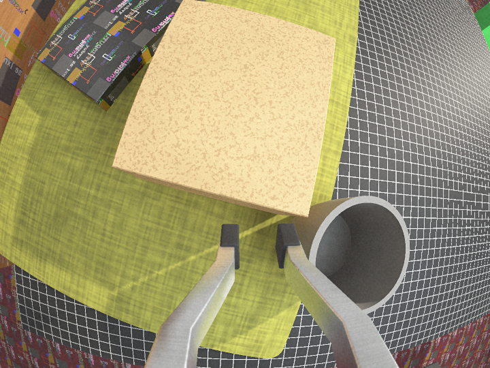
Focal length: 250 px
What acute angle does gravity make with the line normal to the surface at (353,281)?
About 86 deg.
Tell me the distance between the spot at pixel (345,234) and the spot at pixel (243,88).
About 17.5 cm.
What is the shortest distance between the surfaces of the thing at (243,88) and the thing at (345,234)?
About 0.9 cm.
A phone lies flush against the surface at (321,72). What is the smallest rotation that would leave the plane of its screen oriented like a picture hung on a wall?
About 90 deg.
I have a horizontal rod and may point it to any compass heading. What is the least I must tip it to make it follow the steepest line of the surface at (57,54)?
About 0 deg.
